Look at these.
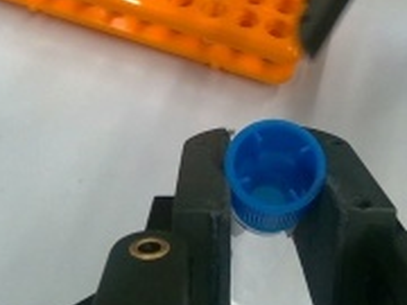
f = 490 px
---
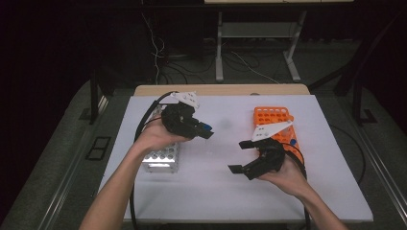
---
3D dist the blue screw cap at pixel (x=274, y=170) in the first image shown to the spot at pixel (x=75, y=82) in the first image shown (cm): 27
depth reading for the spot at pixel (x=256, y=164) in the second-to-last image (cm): 10
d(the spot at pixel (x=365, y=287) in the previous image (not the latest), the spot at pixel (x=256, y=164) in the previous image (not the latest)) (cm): 3
